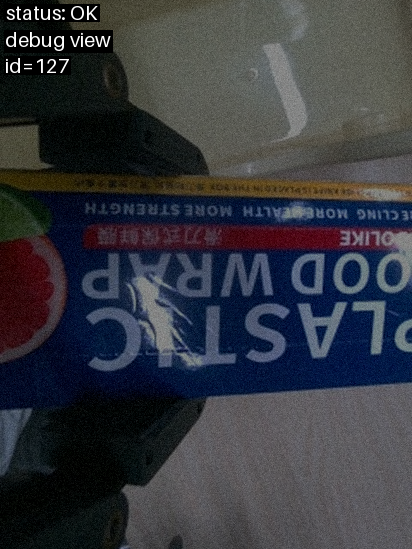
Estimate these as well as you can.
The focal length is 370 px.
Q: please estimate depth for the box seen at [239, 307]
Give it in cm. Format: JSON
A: {"answer_cm": 9.4}
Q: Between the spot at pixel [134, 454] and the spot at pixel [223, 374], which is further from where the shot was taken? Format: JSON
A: {"answer": "spot at pixel [223, 374]"}
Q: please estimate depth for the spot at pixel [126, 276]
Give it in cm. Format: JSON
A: {"answer_cm": 8.6}
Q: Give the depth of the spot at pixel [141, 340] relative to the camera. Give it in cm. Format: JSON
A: {"answer_cm": 9.0}
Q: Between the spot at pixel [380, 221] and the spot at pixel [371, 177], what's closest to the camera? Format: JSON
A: {"answer": "spot at pixel [380, 221]"}
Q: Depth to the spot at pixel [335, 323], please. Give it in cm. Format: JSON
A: {"answer_cm": 10.1}
